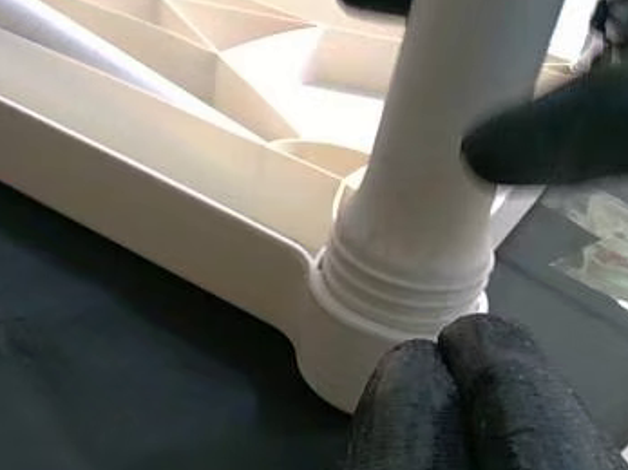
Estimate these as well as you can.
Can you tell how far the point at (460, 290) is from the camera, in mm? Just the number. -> 207
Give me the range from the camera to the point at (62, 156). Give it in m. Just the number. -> 0.257
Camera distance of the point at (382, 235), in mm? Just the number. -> 205
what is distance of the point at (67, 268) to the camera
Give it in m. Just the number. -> 0.263
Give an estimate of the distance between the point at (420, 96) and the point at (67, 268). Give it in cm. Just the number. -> 14.2
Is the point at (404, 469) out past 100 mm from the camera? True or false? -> False
